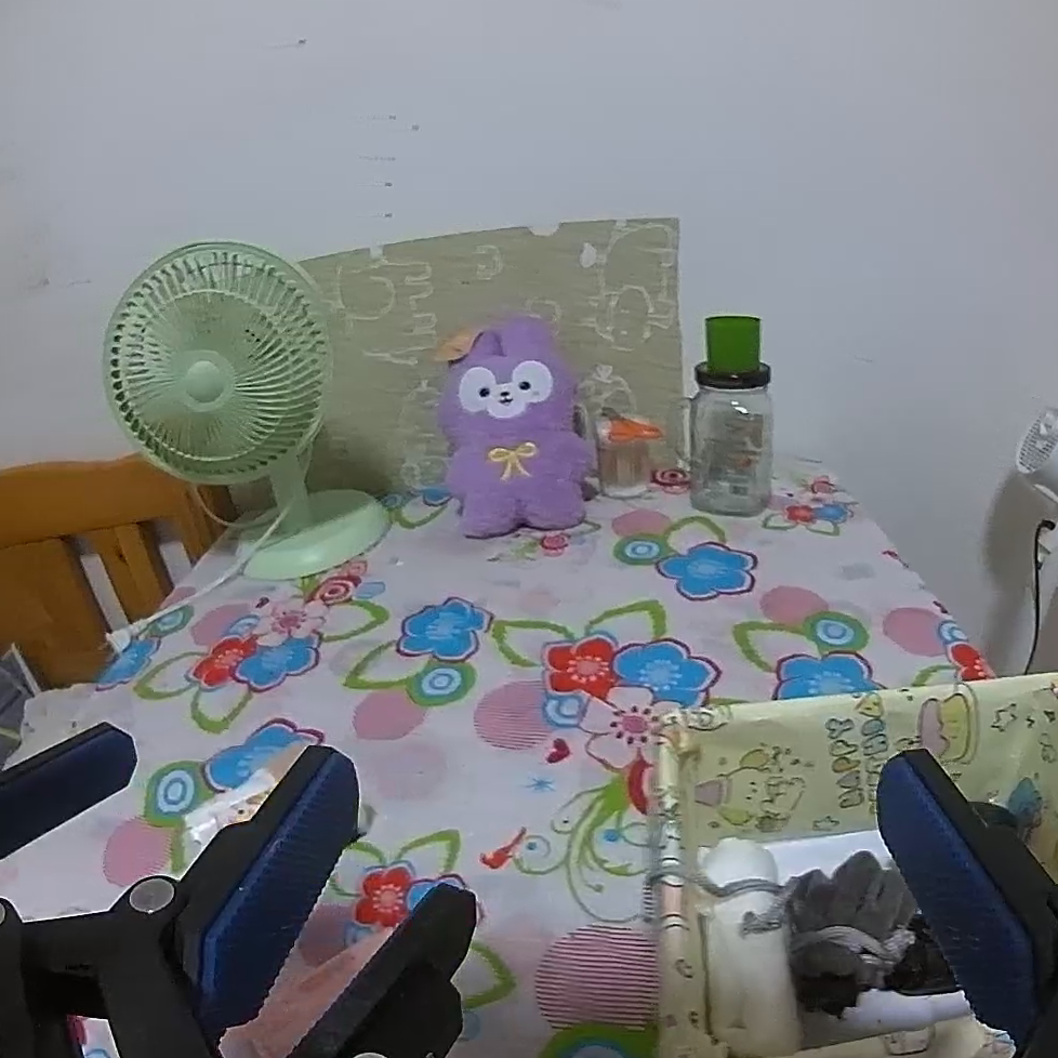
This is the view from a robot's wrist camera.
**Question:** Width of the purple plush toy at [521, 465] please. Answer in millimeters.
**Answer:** About 127 mm, judging by the image.

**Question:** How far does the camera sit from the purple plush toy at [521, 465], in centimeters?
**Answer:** The camera is 61.9 cm from the purple plush toy at [521, 465].

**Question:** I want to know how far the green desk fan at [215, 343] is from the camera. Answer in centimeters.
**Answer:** It's 44.5 cm away.

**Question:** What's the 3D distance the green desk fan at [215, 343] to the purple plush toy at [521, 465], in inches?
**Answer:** Estimated: 11.9 in.

